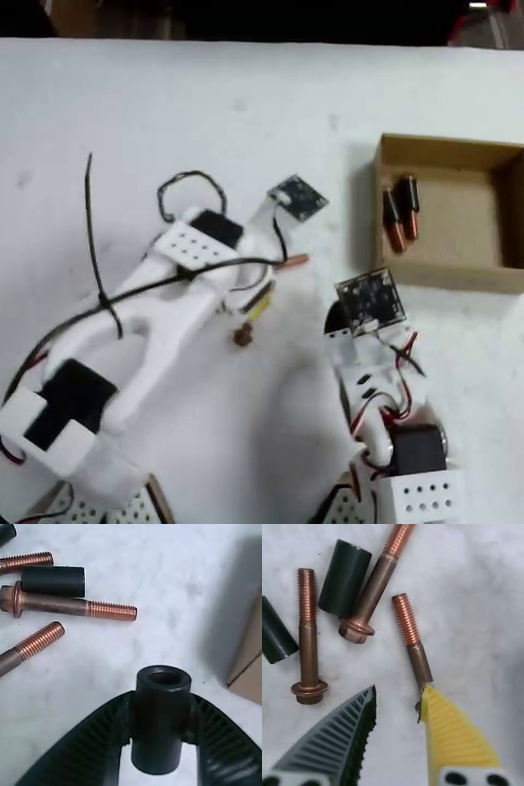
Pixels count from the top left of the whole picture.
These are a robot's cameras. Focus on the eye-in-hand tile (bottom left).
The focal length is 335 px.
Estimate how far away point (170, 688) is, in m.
0.115
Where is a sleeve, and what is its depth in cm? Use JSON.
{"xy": [161, 717], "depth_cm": 11.8}
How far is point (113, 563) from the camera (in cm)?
22.6
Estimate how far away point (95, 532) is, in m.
0.237
